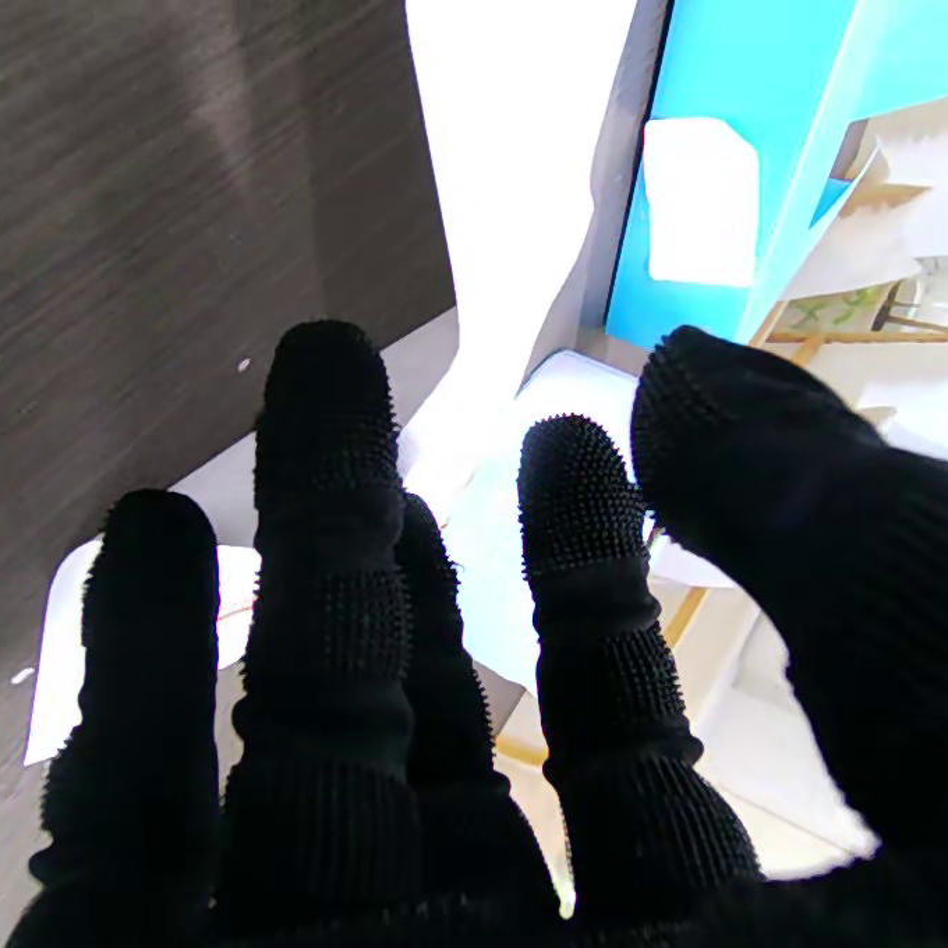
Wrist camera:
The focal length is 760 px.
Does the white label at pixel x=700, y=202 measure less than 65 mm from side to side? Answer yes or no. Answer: Yes
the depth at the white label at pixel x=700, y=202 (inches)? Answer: 11.1 in
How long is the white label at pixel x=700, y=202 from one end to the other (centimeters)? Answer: 6.0 cm
